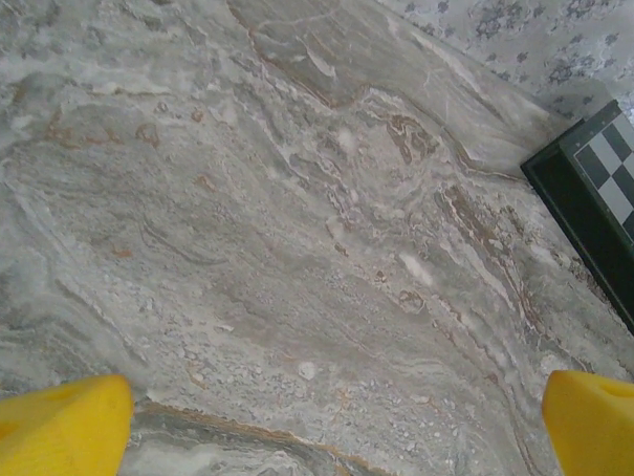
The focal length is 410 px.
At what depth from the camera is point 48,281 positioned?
0.199m

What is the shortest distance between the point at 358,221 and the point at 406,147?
92mm

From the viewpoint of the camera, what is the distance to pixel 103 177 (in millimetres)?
227

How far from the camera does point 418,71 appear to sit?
0.388 meters

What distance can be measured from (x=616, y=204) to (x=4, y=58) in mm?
492

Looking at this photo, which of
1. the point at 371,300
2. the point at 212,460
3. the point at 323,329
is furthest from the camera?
the point at 371,300

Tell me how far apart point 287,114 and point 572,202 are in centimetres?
28.8

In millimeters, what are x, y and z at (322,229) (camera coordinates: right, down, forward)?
(4, -6, 278)

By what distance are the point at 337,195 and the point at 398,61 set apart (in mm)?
171

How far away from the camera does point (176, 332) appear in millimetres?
216

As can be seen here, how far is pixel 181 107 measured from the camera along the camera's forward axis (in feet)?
0.864

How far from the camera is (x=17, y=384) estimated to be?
18.0 centimetres

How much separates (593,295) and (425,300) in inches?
8.41

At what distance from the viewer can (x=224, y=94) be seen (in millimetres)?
281

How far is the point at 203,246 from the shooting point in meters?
0.238

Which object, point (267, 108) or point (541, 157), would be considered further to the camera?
point (541, 157)

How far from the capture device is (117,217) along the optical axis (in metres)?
0.223

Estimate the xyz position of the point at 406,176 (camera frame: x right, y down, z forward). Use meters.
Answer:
(0.072, -0.049, 0.331)

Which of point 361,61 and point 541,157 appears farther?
point 541,157

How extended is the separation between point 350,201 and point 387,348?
0.345 ft

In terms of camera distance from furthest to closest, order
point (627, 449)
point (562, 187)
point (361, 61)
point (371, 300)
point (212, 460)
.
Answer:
point (562, 187) → point (361, 61) → point (371, 300) → point (212, 460) → point (627, 449)

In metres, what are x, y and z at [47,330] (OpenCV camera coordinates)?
(-0.125, 0.043, 0.192)

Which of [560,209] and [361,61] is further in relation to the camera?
[560,209]
